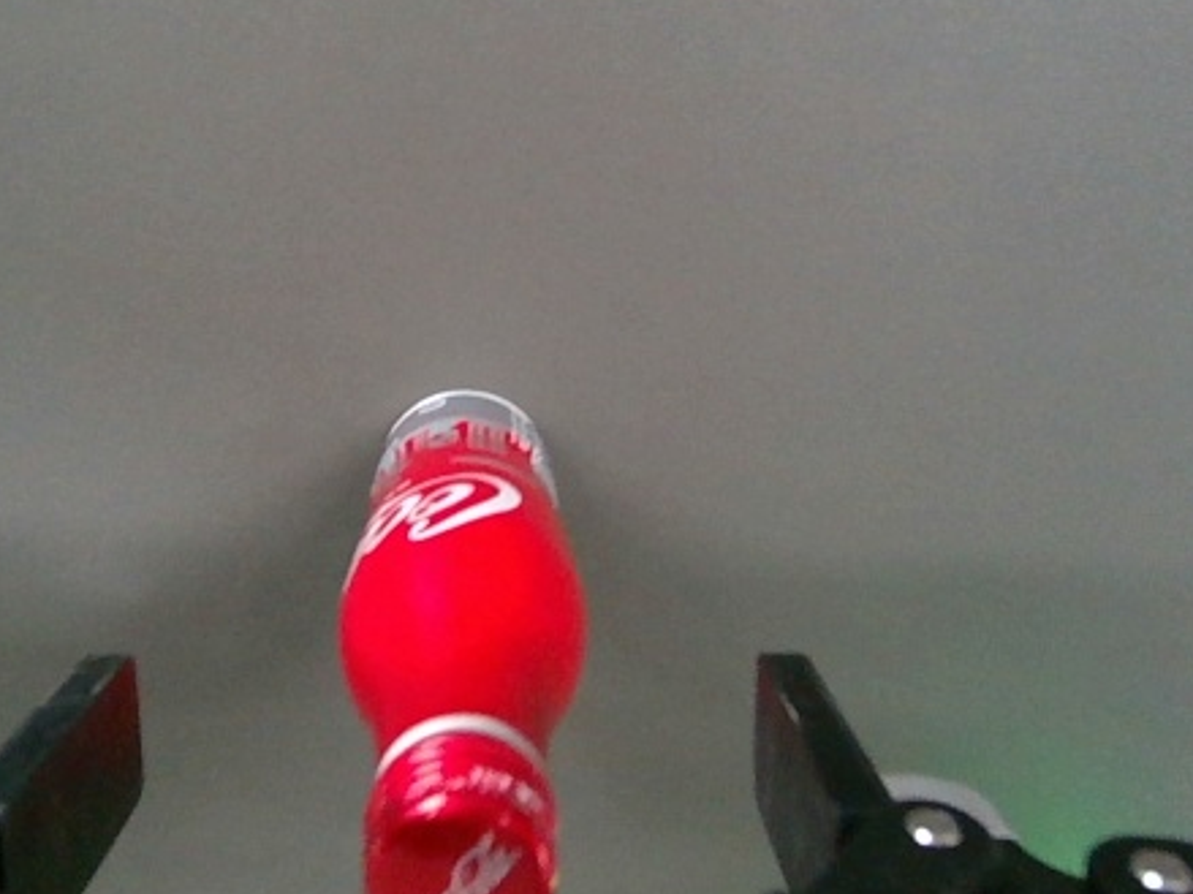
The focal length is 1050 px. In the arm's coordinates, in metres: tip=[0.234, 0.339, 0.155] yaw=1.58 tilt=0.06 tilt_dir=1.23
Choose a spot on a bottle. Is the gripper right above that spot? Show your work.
Bottle: at (463, 618)
Spot straight below the gripper: (438, 569)
Error right in the image ≈ 0.004 m
Error up in the image ≈ -0.006 m
Image right, in the arm's axes = (cos(yaw), sin(yaw)) = (cos(1.58), sin(1.58)) = (-0.009, 1.000)
Image up, in the arm's axes = (-sin(yaw), cos(yaw)) = (-1.000, -0.009)
Move = error right × image right + error up × image up = 0.004 × (-0.009, 1.000) + (-0.006) × (-1.000, -0.009) = (0.006, 0.004) m
Goal = tip + move = (0.234, 0.339) + (0.006, 0.004) = (0.240, 0.343) m
Distance to move = √(0.006² + 0.004²) = 0.007 m
Lined up (within 0.02 m)? 0.007 < 0.02, so yes
